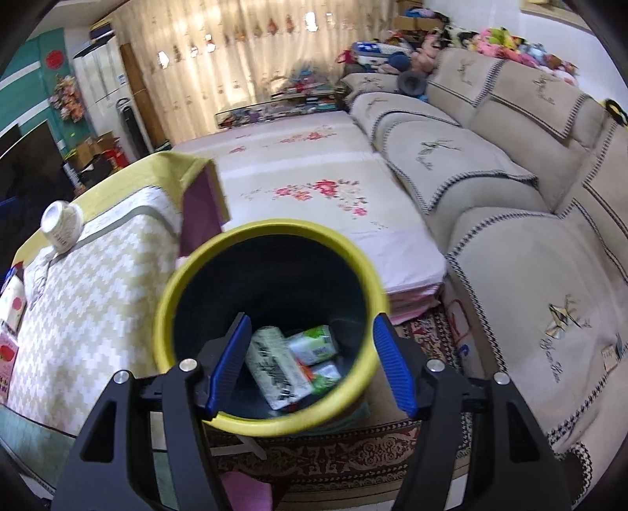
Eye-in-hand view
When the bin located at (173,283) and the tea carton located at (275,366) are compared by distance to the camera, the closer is the bin.
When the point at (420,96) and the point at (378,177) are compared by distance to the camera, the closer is the point at (378,177).
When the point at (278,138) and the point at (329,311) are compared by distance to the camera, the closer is the point at (329,311).
